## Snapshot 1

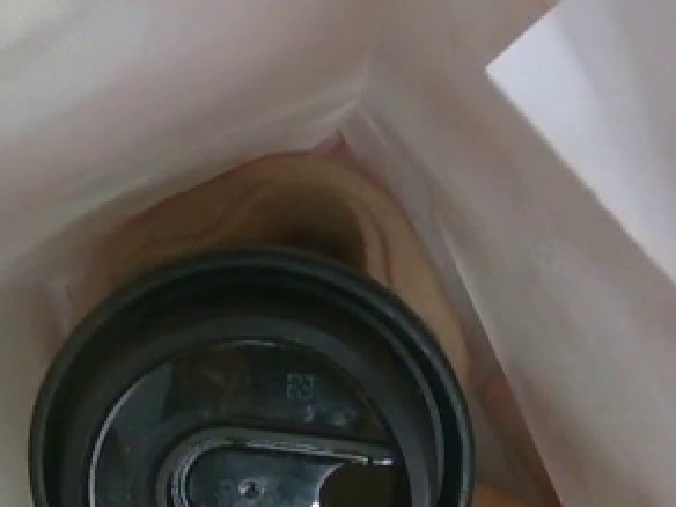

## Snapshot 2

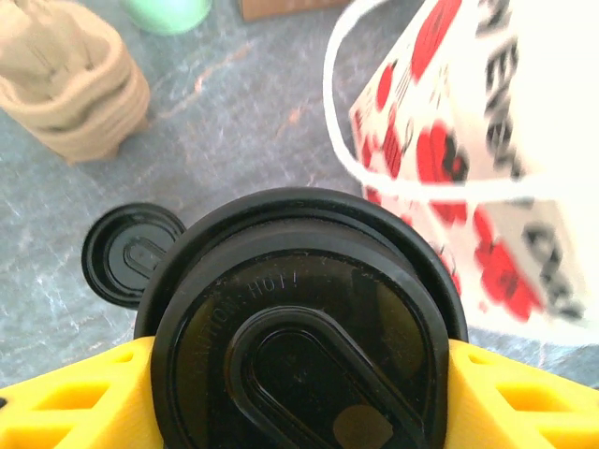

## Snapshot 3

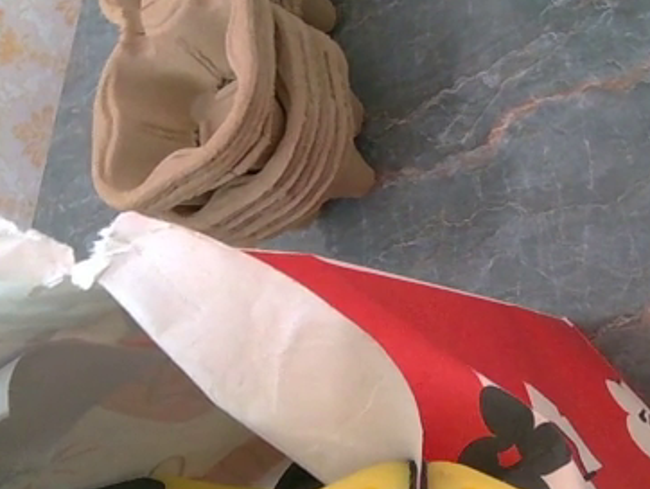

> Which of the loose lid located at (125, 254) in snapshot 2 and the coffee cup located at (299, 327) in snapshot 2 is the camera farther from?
The loose lid.
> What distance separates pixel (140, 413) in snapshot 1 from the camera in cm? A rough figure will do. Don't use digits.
Seventeen centimetres.
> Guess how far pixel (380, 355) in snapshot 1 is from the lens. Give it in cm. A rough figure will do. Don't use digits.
Eighteen centimetres.
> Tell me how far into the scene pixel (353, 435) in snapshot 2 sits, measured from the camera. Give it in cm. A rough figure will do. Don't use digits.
Nine centimetres.
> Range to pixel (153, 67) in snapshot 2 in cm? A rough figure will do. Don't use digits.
Forty-one centimetres.
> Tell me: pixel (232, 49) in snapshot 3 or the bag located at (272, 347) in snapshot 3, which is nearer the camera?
The bag located at (272, 347) in snapshot 3.
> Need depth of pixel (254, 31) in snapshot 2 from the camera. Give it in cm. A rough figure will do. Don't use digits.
Forty-three centimetres.
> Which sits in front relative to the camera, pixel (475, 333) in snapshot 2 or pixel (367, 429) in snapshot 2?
Pixel (367, 429) in snapshot 2.
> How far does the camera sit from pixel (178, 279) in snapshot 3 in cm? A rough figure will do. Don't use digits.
Nine centimetres.
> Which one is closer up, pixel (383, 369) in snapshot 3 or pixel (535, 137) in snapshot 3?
Pixel (383, 369) in snapshot 3.
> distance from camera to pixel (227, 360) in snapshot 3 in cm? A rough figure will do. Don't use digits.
Eight centimetres.
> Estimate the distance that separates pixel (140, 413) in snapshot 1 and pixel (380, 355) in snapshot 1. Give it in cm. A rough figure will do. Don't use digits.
Five centimetres.
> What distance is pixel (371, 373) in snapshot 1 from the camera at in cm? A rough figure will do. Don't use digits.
Seventeen centimetres.
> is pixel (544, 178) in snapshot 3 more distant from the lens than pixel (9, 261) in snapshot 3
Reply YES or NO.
YES.
